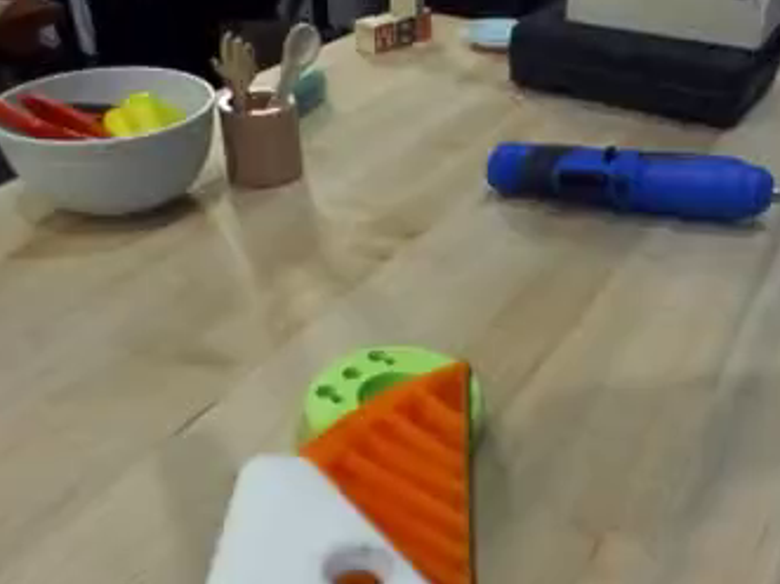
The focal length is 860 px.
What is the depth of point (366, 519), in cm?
14.5
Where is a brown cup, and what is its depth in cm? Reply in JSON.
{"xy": [262, 130], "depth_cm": 63.3}
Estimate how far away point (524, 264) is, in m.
0.571
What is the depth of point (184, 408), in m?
0.444
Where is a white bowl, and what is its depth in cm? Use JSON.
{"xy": [104, 175], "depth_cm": 56.3}
